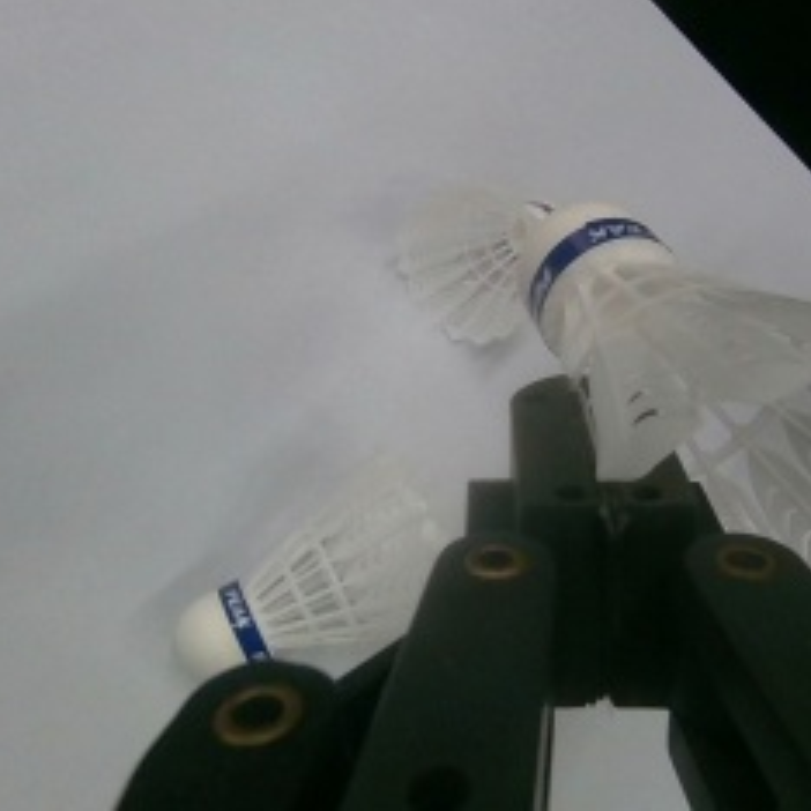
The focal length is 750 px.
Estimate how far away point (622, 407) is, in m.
0.095
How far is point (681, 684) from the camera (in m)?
0.075
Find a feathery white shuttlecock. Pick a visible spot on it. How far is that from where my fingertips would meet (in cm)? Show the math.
Where the fingertips would meet: at (564, 444), depth ≈ 11.4 cm
Feathery white shuttlecock: at (327, 594), depth ≈ 21.0 cm
Ahead = object depth - fingertip depth = 21.0 - 11.4 = 9.6 cm
Right of the fingertips ≈ -5.8 cm
Down from the fingertips ≈ 4.8 cm
Straight-line distance = sqrt(ahead^2 + right^2 + down^2) = sqrt(9.6^2 + (-5.8)^2 + 4.8^2) = 12.2 cm
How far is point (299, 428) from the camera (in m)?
0.269
